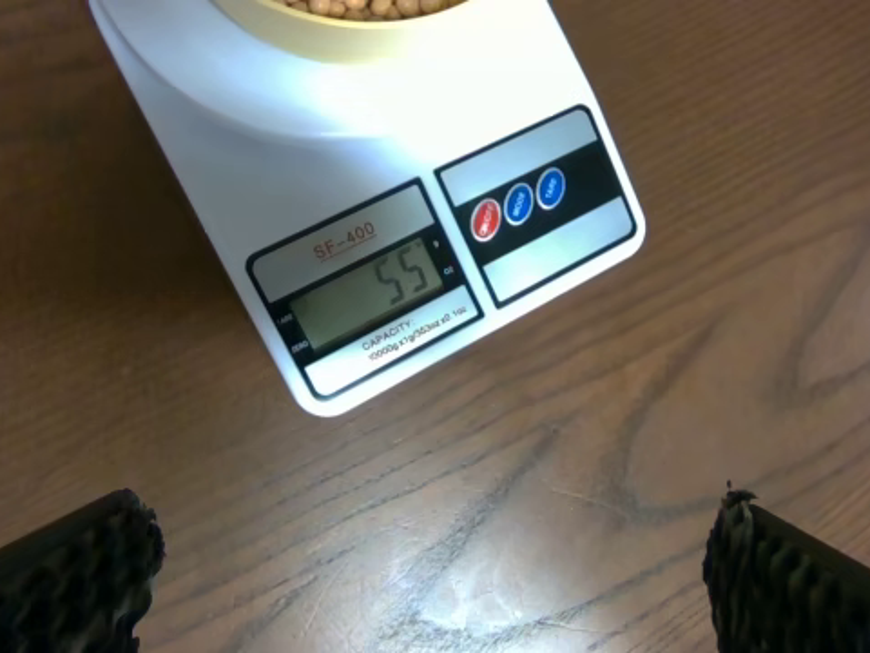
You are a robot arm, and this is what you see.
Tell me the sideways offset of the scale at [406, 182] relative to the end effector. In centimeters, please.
1.2 cm left
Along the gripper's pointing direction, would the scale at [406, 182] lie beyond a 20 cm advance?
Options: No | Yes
No
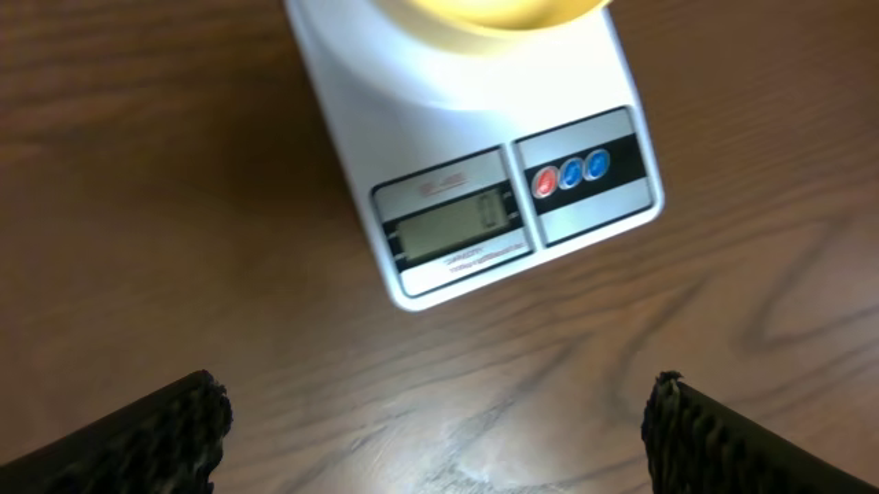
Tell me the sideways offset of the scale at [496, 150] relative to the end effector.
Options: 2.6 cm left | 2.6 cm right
2.6 cm right
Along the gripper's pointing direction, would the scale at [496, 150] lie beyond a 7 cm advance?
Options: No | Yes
Yes
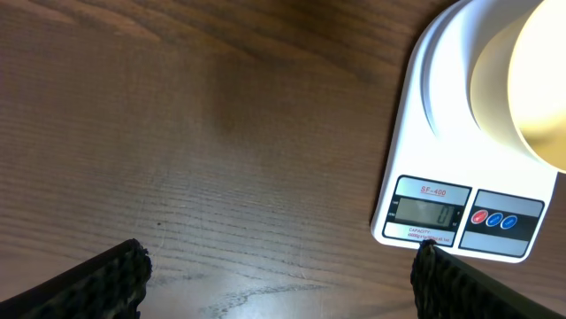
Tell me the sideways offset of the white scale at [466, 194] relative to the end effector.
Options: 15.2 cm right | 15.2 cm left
15.2 cm right
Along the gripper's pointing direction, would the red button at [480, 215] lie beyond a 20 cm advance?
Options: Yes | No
No
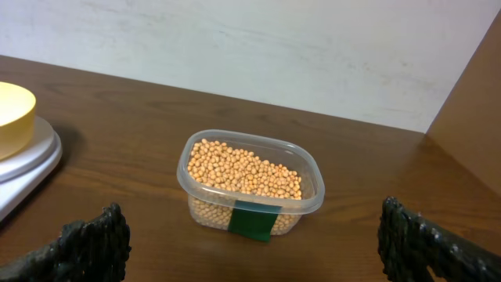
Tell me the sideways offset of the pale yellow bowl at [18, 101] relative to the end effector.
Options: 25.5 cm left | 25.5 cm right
25.5 cm left
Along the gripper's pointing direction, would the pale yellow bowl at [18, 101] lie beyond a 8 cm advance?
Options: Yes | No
Yes
